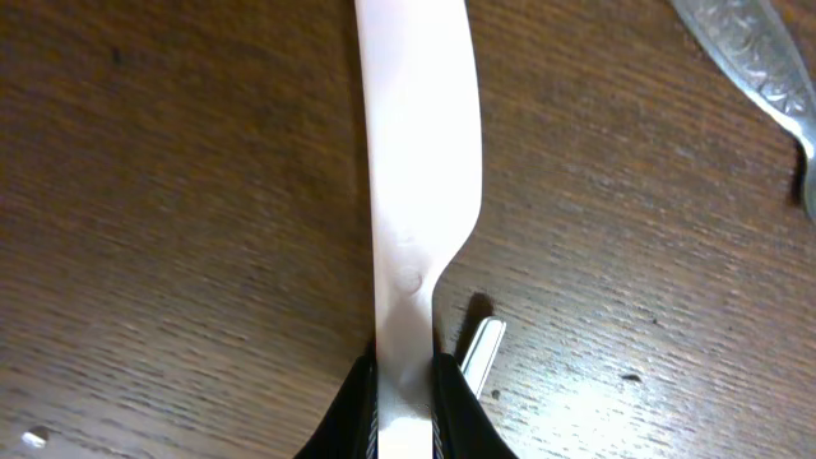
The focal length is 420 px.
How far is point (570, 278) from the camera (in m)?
0.093
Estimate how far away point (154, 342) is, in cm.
9.2
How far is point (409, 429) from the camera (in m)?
0.098
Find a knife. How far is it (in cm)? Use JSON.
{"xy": [421, 88], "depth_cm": 7.7}
